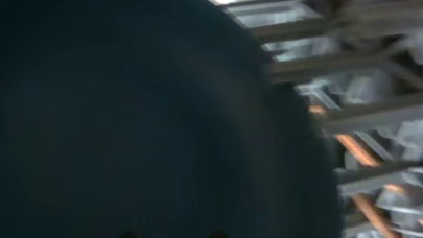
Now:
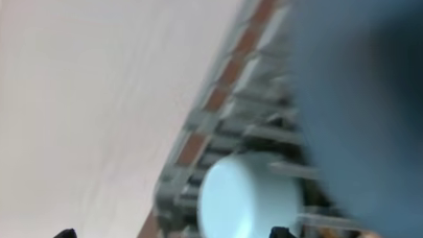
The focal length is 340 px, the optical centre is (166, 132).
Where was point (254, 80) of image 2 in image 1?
hidden
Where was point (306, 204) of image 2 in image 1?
hidden
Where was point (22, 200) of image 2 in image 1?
hidden
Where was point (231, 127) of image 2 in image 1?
hidden
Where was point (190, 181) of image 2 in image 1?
hidden
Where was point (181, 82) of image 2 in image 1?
hidden
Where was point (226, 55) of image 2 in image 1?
hidden
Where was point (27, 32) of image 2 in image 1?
hidden
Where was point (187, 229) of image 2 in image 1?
hidden
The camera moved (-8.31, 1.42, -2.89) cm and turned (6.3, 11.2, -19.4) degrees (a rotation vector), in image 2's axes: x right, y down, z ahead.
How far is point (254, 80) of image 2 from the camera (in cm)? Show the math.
In image 1: hidden, so can't triangulate
Depth by eye ≈ 36.6 cm
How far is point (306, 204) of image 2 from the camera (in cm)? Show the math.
In image 1: hidden, so can't triangulate
Depth by eye ≈ 30.6 cm
